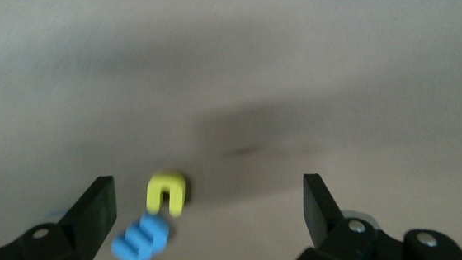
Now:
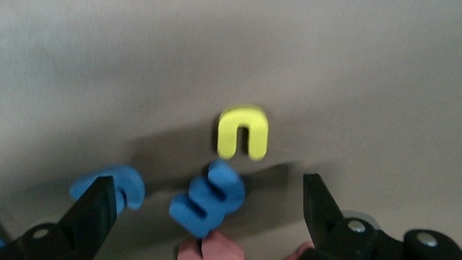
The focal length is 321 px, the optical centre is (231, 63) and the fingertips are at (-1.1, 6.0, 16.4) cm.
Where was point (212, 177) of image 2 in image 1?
[142, 225]
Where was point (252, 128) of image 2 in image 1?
[171, 193]
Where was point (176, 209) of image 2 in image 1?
[115, 246]
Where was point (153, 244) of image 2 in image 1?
out of view
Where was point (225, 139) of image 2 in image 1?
[151, 200]
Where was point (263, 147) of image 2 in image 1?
[179, 208]
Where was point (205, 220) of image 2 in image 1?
[138, 257]
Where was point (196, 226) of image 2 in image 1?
out of view
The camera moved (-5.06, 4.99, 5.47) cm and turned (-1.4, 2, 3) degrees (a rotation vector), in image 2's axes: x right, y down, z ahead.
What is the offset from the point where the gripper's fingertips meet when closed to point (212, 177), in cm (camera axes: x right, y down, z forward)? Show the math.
In image 1: (142, 225)
Lens distortion: small
Without the rotation = (142, 225) rotated by (1.4, -2, -3) degrees = (139, 222)
Disparity in x = 139 - 212 = -73 px
Pixels from centre = 139 - 231 = -92 px
Depth = (focal length × move right - pixels from centre × move ahead) / disparity = (321 × (-5.06) - (-92) × 5.47) / (-73) = (-1624.26 - (-503.24)) / (-73) = -1121.02 / (-73) = 15.4 cm
Right of the camera = (x - centre x) × depth / focal length = (212 - 231) × 15.4 / 321 = -0.9 cm
Down from the camera = (y - centre y) × depth / focal length = (177 - 63) × 15.4 / 321 = 5.5 cm
Offset = (right, down, depth) - fingertips = (-0.9, 5.5, 15.4) - (-1.1, 6.0, 16.4) = (0.2, -0.5, -1.0) cm
Between the fingers? yes
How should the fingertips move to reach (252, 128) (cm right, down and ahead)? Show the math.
In image 1: (171, 193)
Lens distortion: small
Without the rotation = (171, 193) rotated by (1.4, -2, -3) degrees = (167, 188)
Disparity in x = 167 - 252 = -85 px
Pixels from centre = 167 - 231 = -64 px
Depth = (focal length × move right - pixels from centre × move ahead) / disparity = (321 × (-5.06) - (-64) × 5.47) / (-85) = (-1624.26 - (-350.08)) / (-85) = -1274.18 / (-85) = 15.0 cm
Right of the camera = (x - centre x) × depth / focal length = (252 - 231) × 15.0 / 321 = 1.0 cm
Down from the camera = (y - centre y) × depth / focal length = (128 - 63) × 15.0 / 321 = 3.0 cm
Offset = (right, down, depth) - fingertips = (1.0, 3.0, 15.0) - (-1.1, 6.0, 16.4) = (2.1, -3.0, -1.4) cm
Between the fingers? no
